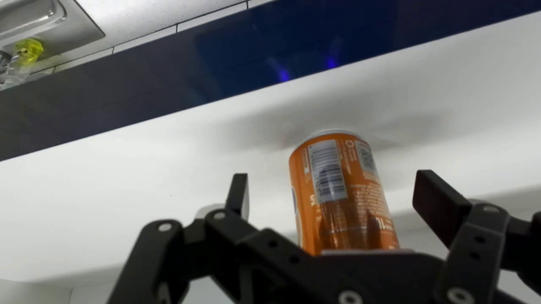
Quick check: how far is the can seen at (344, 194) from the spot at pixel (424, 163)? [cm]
10.7 cm

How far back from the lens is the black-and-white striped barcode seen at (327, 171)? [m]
0.183 m

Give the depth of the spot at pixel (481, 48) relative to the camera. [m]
0.153 m

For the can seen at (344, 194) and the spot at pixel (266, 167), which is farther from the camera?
the spot at pixel (266, 167)

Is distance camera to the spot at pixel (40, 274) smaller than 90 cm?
yes

